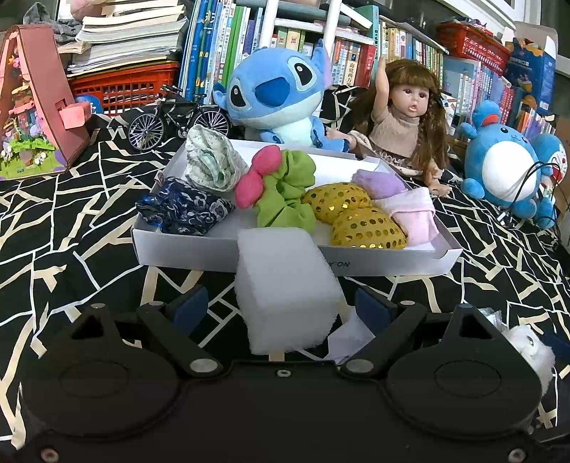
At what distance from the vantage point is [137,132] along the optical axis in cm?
35.9

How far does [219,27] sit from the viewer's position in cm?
35.4

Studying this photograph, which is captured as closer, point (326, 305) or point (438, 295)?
point (326, 305)

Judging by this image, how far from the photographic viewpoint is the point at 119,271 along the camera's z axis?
181 millimetres

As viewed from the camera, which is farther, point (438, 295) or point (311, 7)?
point (311, 7)

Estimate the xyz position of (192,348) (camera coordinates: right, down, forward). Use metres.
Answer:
(-0.024, 0.033, 0.063)

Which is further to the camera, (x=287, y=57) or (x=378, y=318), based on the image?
(x=287, y=57)

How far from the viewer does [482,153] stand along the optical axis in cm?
43.0

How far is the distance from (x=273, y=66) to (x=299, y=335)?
1.071 feet

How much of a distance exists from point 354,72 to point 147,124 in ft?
1.33

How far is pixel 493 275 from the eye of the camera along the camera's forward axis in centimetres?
25.6

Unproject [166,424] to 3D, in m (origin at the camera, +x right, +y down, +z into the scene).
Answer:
(-0.023, 0.039, 0.037)

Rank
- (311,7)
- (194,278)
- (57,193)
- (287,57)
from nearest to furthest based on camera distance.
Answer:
(194,278), (57,193), (287,57), (311,7)

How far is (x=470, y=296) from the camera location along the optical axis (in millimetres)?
220

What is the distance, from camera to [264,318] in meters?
0.13

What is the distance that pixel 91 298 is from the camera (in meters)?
0.15

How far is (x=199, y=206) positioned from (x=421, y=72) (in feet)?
1.37

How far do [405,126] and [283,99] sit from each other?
0.774ft

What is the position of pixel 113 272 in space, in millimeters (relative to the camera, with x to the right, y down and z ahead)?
(-135, 38, 178)

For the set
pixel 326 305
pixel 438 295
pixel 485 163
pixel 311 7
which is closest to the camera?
pixel 326 305

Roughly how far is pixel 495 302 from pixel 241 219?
29.5 centimetres

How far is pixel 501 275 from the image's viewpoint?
259mm

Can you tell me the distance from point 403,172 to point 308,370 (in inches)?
17.94
